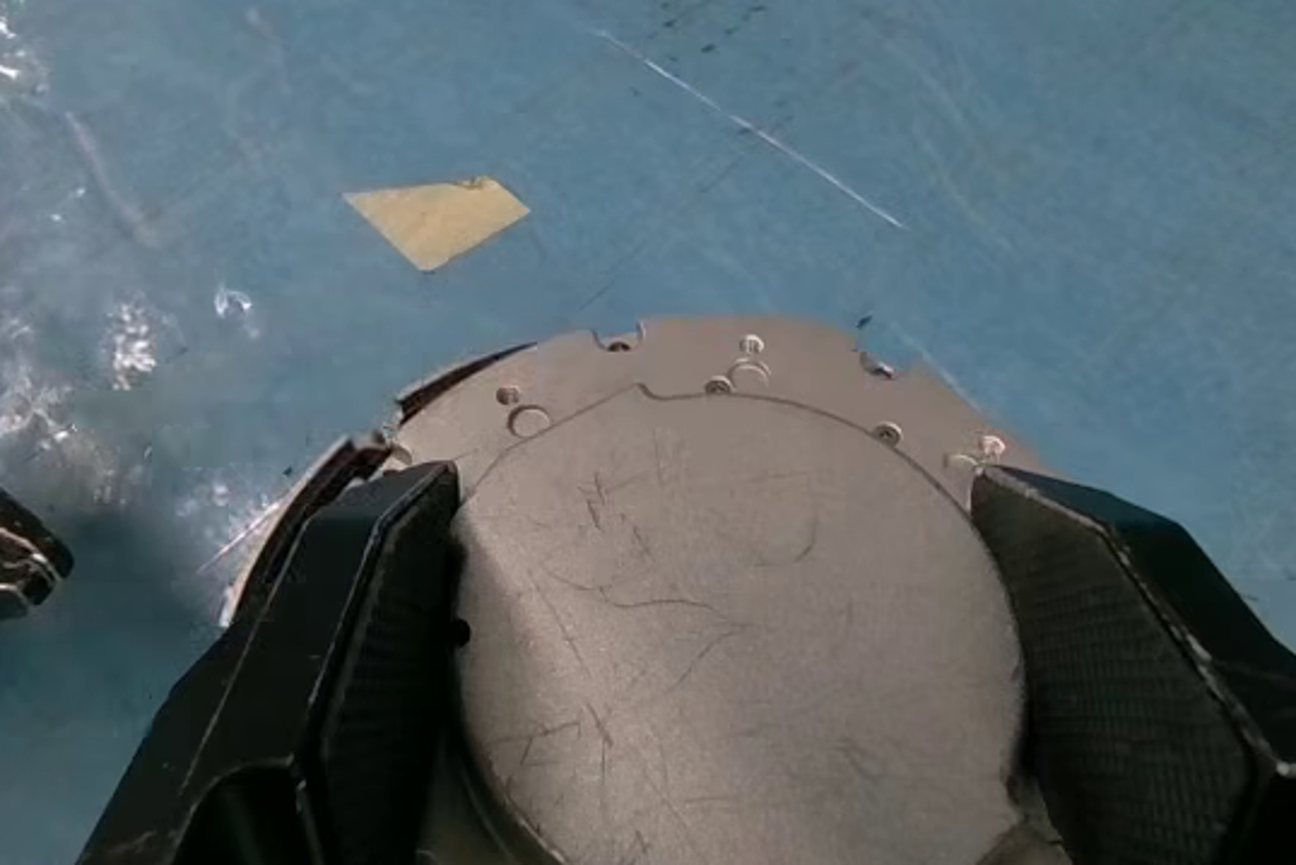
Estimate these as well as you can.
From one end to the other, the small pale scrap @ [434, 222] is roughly 2.8 cm.
